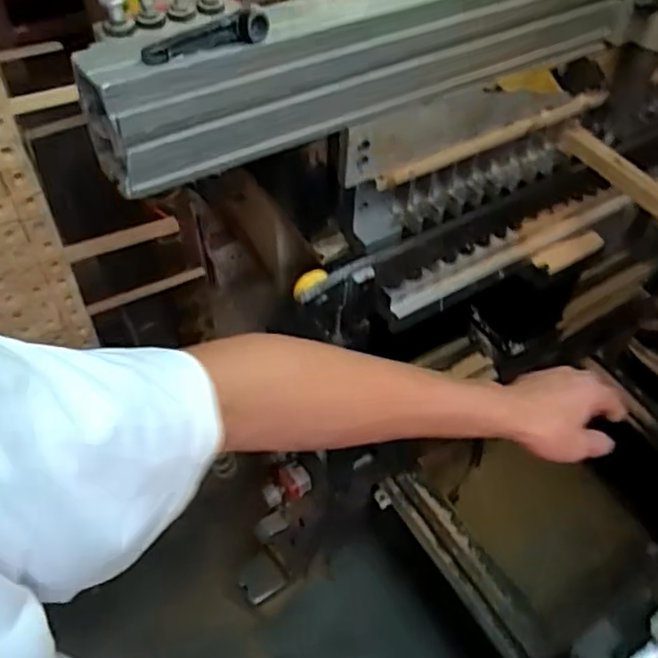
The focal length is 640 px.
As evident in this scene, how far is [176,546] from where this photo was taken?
148.7 cm

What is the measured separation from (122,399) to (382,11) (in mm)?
432

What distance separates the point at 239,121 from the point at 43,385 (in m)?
0.350

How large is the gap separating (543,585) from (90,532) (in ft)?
5.386

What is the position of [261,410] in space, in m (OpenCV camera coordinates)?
(-0.044, 0.053, 0.417)

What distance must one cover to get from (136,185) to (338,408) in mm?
266

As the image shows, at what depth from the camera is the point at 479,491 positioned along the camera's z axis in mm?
1822

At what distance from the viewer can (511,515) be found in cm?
177.5

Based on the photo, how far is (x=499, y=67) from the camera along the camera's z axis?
0.705 meters

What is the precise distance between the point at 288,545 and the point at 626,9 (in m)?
1.162

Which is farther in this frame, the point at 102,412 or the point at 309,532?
the point at 309,532

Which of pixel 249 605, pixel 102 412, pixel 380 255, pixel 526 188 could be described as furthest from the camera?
pixel 249 605

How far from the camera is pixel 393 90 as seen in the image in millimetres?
643

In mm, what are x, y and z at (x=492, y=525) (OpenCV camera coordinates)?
(469, 563, 1787)

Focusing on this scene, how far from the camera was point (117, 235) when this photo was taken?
2.789 ft

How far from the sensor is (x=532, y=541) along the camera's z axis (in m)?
1.733

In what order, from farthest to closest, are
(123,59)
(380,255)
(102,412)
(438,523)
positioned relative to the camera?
(438,523), (380,255), (123,59), (102,412)

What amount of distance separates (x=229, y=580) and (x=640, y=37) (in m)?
1.310

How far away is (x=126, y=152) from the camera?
0.530 metres

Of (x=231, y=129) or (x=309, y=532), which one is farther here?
(x=309, y=532)

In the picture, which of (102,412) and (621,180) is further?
(621,180)

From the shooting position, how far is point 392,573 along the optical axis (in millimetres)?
1448

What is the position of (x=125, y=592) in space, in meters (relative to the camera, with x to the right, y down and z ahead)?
(-0.450, 0.587, 1.431)
